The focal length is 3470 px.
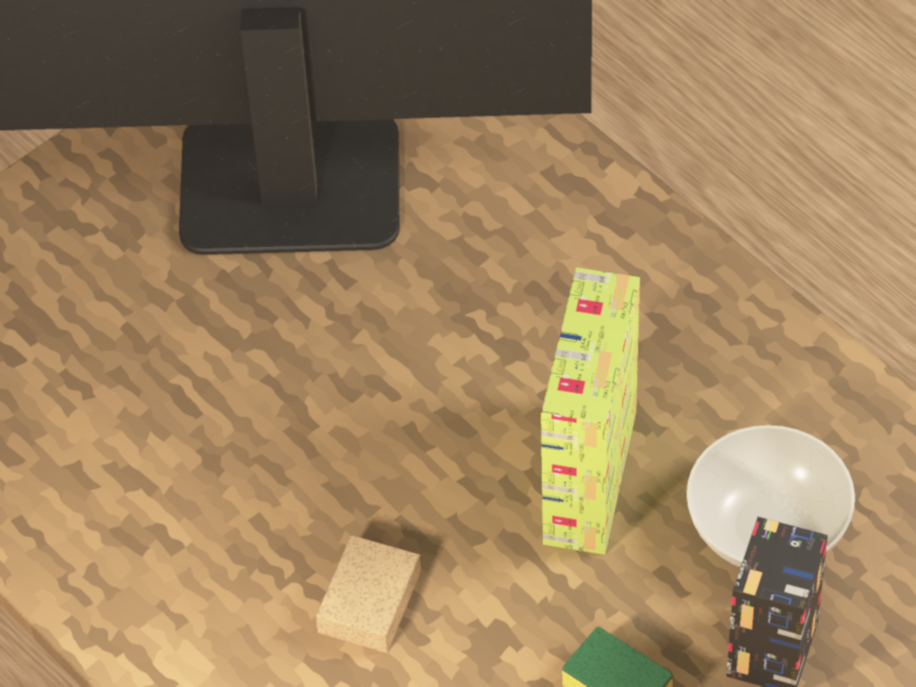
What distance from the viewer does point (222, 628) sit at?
10.493 ft

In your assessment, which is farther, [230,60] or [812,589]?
[230,60]

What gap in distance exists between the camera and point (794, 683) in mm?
3124

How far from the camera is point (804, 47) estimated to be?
4372mm

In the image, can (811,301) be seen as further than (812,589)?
Yes

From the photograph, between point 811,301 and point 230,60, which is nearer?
point 230,60

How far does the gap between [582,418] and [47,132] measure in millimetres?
1454

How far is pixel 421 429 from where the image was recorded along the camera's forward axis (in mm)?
3318

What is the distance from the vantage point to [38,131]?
432.8cm

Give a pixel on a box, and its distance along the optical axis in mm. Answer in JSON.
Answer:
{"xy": [776, 604], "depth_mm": 3023}

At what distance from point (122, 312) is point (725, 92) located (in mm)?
1176

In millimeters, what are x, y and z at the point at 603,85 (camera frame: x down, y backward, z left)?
(-324, -4346, -182)

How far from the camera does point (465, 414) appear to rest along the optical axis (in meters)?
3.33

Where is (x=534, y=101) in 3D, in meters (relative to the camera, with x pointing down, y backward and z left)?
(-0.236, -3.380, -0.075)

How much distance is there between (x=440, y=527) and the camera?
10.678ft

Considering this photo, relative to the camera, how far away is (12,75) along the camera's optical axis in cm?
333.5

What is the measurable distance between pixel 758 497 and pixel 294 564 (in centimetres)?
44.0

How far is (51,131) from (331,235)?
0.98 metres
